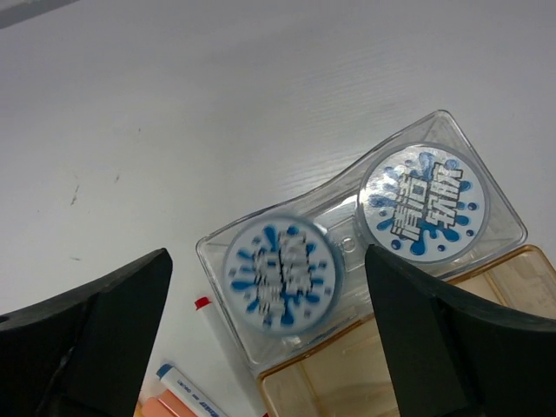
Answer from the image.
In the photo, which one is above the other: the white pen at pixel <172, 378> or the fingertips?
the fingertips
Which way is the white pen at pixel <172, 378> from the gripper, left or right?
left
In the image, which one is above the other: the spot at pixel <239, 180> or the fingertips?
the spot at pixel <239, 180>
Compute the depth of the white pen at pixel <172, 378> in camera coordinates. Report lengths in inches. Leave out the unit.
10
